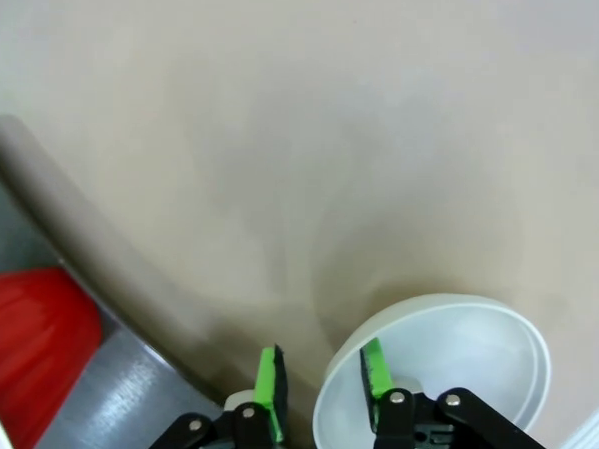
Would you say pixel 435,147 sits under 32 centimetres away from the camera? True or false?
true
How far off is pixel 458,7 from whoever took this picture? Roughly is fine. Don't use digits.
fourteen centimetres
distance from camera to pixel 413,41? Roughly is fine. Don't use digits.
fifteen centimetres
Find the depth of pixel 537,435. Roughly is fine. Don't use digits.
twenty centimetres
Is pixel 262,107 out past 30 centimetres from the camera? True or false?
false
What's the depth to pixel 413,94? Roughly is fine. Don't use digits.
fifteen centimetres
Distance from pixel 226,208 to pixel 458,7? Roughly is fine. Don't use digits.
fifteen centimetres
